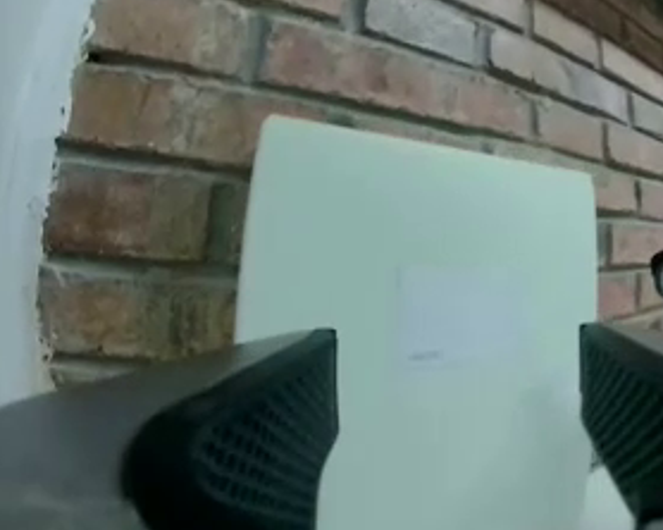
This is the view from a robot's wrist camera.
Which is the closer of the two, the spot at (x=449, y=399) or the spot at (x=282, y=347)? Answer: The spot at (x=282, y=347), I think.
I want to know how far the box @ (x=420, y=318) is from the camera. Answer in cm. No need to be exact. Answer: It's roughly 19 cm from the lens.
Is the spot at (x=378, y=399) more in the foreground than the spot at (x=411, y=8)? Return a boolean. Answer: True
